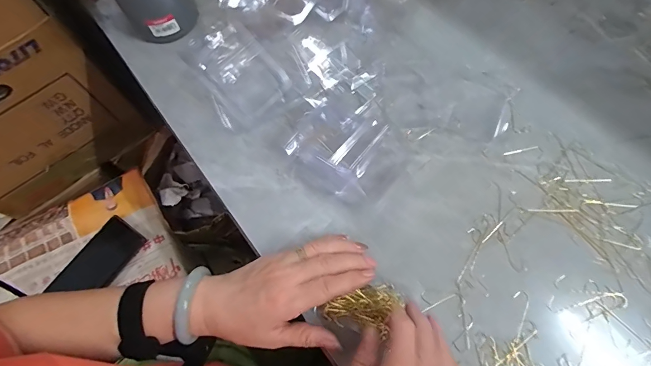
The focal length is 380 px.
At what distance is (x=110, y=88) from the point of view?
0.669 m

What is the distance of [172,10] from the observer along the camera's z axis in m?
0.463

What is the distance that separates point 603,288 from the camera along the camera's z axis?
36.0 centimetres

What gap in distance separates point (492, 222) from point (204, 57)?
37.5cm

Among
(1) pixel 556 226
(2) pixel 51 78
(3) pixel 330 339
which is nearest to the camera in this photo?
(3) pixel 330 339

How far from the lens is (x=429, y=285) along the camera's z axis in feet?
1.188

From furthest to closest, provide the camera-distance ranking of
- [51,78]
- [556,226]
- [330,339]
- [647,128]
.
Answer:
[51,78], [647,128], [556,226], [330,339]

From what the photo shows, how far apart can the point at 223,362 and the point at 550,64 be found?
53.4 cm

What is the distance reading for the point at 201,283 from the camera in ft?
1.122

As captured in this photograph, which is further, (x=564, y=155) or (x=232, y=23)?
(x=232, y=23)

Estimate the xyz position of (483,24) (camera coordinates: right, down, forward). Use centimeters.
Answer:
(19.7, -19.7, 47.2)

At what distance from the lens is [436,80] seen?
0.446 meters

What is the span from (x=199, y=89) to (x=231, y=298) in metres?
0.253

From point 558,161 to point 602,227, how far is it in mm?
77

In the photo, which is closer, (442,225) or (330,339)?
(330,339)

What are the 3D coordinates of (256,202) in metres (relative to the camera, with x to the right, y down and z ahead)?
(-0.073, 0.020, 0.399)

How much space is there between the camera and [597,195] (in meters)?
0.390

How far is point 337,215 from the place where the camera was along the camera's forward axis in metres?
0.391

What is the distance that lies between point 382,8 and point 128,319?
0.435 m

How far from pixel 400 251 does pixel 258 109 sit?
0.218 metres

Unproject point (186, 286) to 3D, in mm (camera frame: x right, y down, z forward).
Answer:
(-122, 91, 334)

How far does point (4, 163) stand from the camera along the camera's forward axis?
64.1 centimetres

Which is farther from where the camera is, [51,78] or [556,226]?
[51,78]
